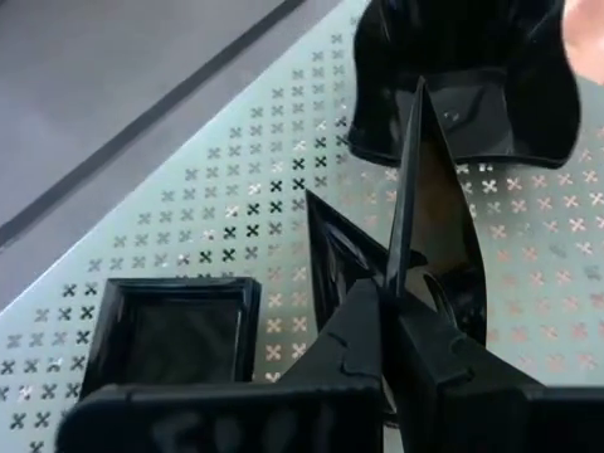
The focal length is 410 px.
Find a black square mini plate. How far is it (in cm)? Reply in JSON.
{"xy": [174, 339], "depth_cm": 16.2}
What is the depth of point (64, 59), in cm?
174.4
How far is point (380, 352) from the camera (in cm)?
7.0
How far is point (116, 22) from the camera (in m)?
1.790
